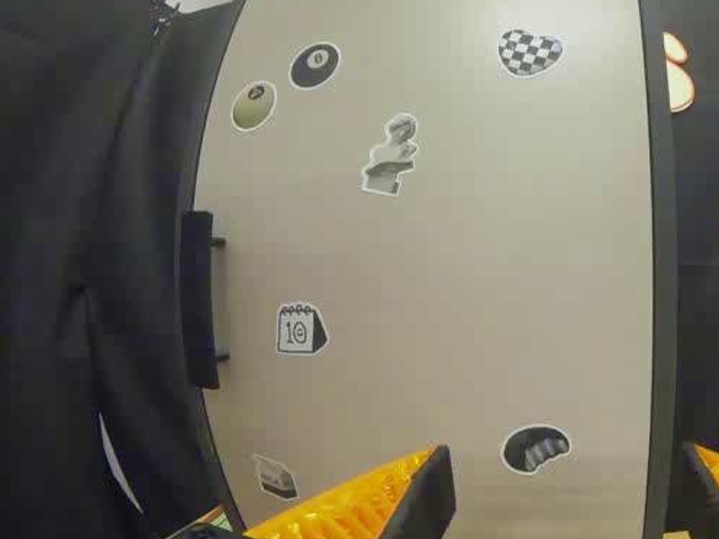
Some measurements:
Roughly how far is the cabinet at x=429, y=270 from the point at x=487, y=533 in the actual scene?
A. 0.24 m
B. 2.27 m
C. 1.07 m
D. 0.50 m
A.
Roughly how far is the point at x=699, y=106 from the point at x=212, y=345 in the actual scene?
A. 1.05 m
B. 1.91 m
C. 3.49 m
A.
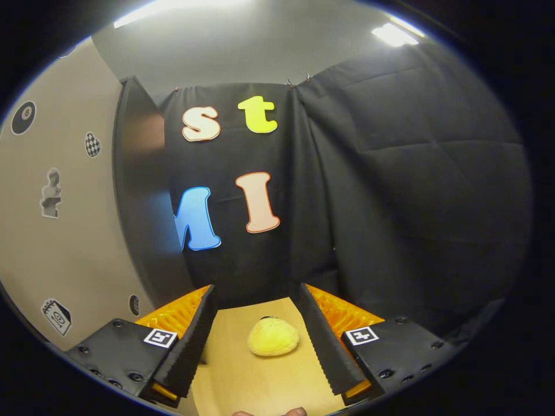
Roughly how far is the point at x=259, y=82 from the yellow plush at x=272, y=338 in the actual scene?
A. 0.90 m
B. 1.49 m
B.
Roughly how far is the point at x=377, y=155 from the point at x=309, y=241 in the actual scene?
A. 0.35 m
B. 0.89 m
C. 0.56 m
C.
